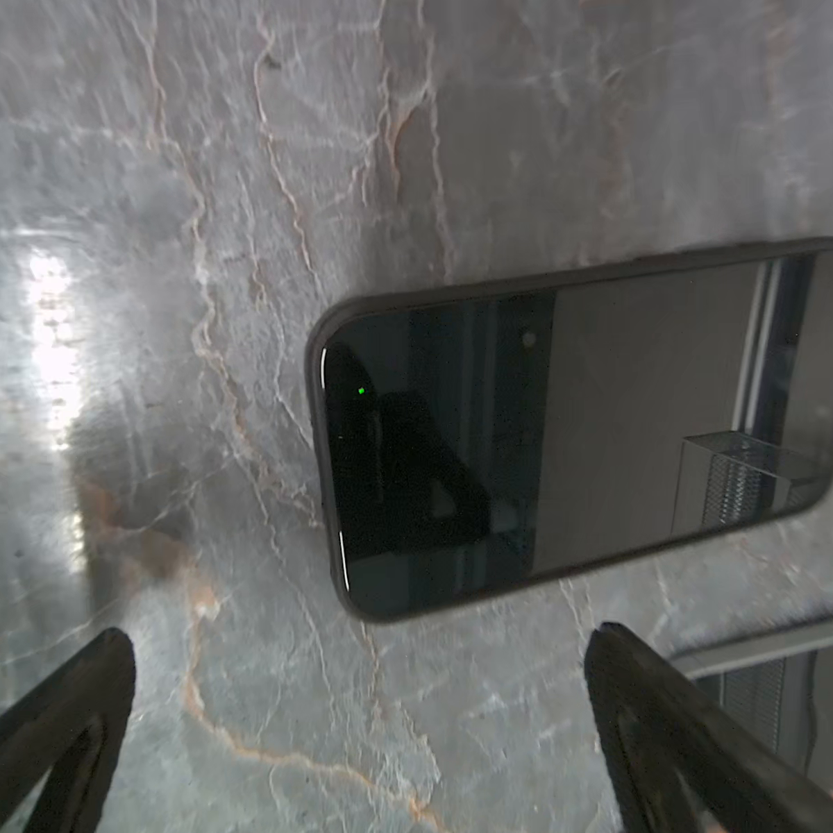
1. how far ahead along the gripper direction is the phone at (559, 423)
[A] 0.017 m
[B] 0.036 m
[B]
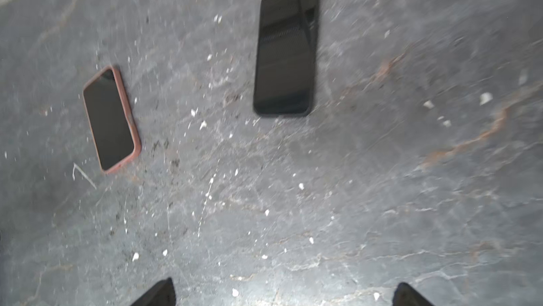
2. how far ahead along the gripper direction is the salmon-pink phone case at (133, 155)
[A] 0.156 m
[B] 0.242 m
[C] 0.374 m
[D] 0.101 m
[B]
